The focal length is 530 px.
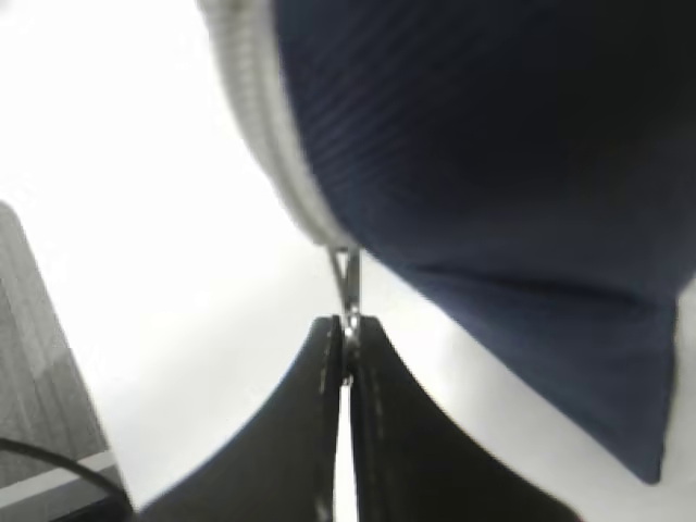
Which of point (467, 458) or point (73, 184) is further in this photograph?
point (73, 184)

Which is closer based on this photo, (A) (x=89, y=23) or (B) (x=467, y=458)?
(B) (x=467, y=458)

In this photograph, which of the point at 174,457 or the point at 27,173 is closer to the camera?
the point at 174,457

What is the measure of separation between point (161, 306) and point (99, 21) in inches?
8.12

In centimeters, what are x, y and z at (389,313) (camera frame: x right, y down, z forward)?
(1.5, 2.8, 20.6)

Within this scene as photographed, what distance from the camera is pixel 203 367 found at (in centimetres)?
22.7

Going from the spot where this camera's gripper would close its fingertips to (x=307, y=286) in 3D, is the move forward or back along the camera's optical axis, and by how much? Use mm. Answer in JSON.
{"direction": "forward", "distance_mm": 102}

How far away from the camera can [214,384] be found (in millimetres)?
223

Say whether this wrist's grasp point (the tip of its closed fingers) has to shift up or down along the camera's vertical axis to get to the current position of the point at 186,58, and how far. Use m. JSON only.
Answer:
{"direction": "up", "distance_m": 0.127}

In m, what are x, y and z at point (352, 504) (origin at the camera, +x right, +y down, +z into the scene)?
(0.001, 0.092, 0.189)

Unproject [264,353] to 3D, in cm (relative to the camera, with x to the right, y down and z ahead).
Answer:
(-3.5, 4.6, 21.9)

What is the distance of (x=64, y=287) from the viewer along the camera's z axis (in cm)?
27.1

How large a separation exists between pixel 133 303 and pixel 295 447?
205 mm

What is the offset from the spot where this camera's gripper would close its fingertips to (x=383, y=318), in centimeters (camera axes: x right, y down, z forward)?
(1.4, 0.4, 8.6)

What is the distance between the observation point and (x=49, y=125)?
32.1cm

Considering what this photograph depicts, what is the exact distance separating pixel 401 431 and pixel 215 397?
6.43 inches

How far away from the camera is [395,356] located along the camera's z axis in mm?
98

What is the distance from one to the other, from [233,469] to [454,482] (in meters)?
0.027

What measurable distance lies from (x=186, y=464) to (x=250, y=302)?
0.068 metres

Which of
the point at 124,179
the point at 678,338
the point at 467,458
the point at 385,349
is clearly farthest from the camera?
the point at 124,179

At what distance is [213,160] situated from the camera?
0.872 feet

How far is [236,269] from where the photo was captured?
0.782 ft

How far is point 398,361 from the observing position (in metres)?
0.095

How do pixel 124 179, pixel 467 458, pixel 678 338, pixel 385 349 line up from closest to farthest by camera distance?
pixel 467 458 → pixel 385 349 → pixel 678 338 → pixel 124 179

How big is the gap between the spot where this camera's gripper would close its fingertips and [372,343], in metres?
0.022

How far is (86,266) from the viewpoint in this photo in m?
0.271

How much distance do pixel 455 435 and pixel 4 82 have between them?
394 millimetres
